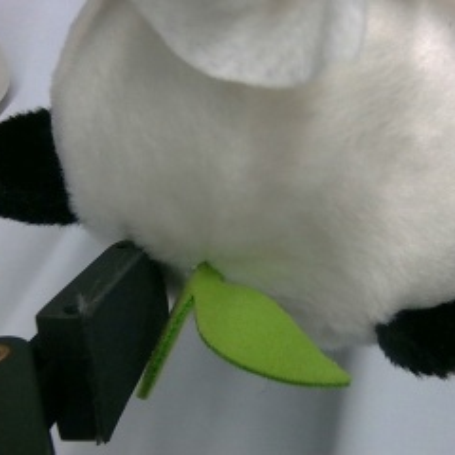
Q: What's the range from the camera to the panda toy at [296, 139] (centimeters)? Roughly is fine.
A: 6 centimeters
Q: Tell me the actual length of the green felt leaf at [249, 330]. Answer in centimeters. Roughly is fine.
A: 3 centimeters
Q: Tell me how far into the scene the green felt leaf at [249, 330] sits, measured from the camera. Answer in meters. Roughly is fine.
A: 0.07 meters
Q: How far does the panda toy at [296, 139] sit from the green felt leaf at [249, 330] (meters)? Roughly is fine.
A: 0.03 meters
